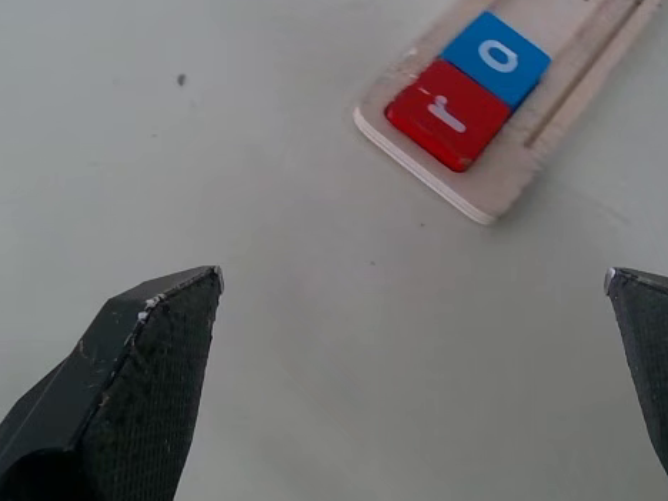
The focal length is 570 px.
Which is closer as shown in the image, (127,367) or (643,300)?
(127,367)

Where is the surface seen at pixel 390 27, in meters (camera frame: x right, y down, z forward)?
(0.020, -0.078, 0.196)

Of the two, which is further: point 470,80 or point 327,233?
point 470,80

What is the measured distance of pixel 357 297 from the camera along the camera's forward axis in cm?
15.0

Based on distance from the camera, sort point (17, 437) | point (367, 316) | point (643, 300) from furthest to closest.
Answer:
point (367, 316)
point (643, 300)
point (17, 437)

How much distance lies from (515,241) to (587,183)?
1.44 inches

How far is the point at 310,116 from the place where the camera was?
0.568 feet

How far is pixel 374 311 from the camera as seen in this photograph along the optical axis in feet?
0.488

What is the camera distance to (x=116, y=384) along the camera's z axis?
6.4 centimetres

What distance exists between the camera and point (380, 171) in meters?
0.169

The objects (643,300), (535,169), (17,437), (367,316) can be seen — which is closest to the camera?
(17,437)

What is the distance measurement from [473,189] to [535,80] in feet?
0.172

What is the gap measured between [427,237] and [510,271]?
0.085 feet

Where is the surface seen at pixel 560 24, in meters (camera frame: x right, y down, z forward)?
(0.085, -0.085, 0.207)

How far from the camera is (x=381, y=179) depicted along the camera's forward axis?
167mm

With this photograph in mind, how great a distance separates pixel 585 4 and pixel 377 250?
14.0cm

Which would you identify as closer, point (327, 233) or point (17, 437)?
point (17, 437)

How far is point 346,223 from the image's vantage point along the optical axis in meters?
0.160

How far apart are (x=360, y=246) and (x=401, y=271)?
0.044 feet

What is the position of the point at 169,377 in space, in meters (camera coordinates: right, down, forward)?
(-0.022, 0.017, 0.078)

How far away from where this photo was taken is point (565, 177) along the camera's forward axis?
0.180m

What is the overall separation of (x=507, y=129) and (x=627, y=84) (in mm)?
54

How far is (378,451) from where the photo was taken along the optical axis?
5.14 inches
